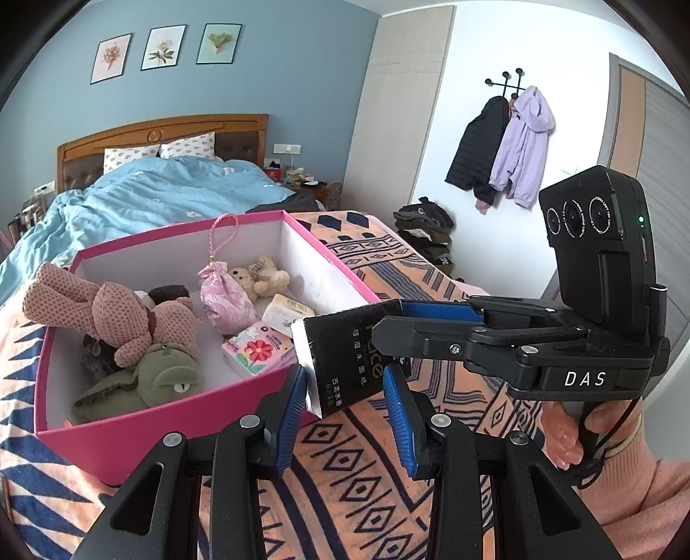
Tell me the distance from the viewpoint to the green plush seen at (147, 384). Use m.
0.162 m, roughly.
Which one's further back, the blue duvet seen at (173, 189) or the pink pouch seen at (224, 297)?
The farther one is the blue duvet.
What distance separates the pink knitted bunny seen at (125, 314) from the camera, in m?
That's 0.168 m.
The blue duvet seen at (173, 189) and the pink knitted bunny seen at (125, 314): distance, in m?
Looks like 1.193 m.
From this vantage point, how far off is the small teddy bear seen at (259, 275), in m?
I'd say 0.340 m.
